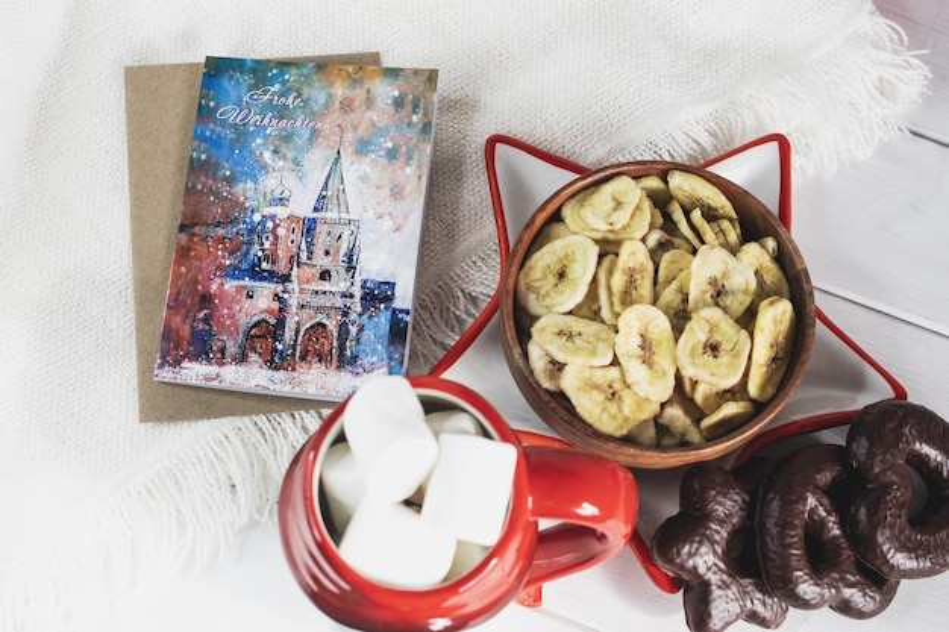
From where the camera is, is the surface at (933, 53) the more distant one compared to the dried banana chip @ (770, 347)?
Yes
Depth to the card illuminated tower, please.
Approximately 68.8 cm
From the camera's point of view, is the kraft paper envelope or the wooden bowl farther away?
The kraft paper envelope
